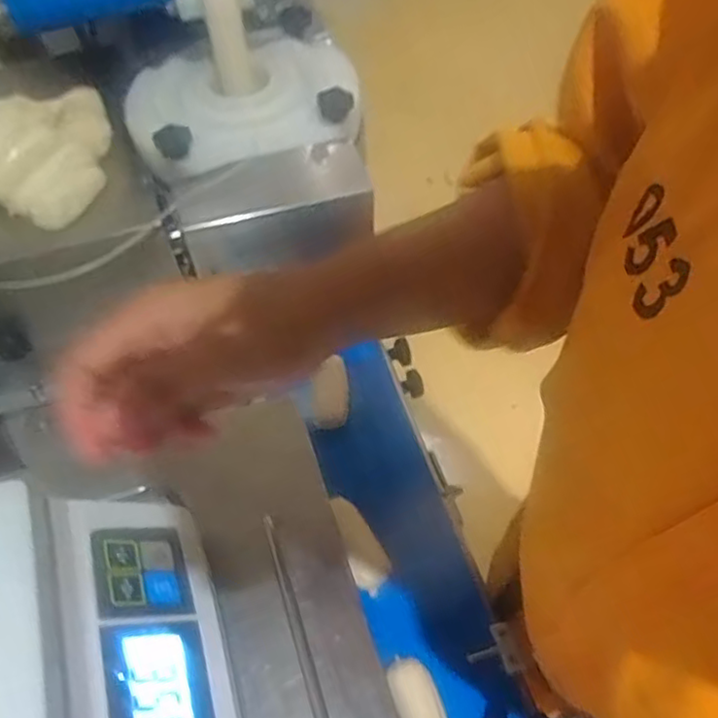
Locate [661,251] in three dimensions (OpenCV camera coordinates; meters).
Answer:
(0.104, -0.035, 0.232)

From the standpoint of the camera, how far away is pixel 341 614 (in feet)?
1.36

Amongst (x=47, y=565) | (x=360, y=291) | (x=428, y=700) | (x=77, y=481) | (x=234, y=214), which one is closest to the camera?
(x=360, y=291)

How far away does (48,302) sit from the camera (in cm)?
68.0

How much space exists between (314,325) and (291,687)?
0.783 feet

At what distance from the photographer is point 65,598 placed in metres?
0.36

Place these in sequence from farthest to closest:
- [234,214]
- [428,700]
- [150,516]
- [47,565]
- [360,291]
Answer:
1. [234,214]
2. [428,700]
3. [150,516]
4. [47,565]
5. [360,291]

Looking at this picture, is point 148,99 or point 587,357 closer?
point 587,357

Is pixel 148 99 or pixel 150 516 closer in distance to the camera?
pixel 150 516

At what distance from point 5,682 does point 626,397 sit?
0.35m

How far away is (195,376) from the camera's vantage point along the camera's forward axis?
0.27 m

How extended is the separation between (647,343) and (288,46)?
0.74 m

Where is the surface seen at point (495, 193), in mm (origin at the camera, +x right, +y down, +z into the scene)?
(74, -86, 371)

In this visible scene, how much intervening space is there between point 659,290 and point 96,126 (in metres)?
0.67

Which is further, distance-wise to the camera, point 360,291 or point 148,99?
point 148,99

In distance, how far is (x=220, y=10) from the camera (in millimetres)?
781

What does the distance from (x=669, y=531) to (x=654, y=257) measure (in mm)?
95

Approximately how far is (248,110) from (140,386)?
0.57 m

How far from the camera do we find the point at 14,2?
29.32 inches

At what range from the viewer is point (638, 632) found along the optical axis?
0.695 ft

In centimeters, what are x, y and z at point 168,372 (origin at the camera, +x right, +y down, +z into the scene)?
(-7.8, 0.7, 26.7)

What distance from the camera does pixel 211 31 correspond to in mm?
799

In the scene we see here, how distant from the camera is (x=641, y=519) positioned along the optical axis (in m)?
0.21
